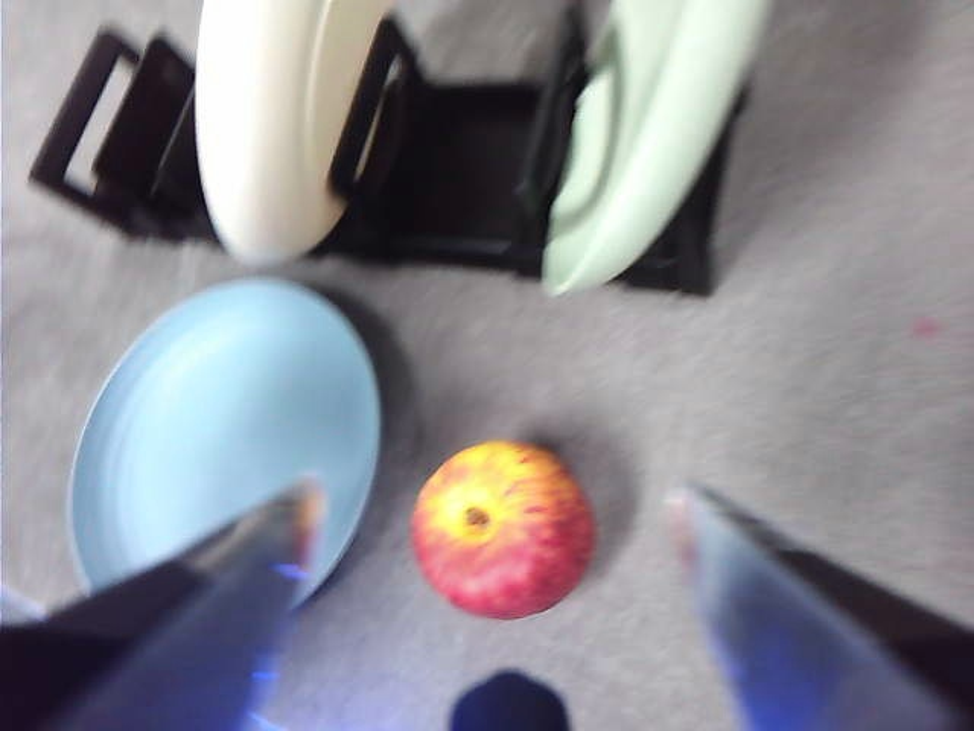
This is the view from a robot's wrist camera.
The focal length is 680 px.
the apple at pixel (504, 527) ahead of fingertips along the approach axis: 101 millimeters.
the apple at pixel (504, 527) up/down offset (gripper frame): 77 millimeters down.
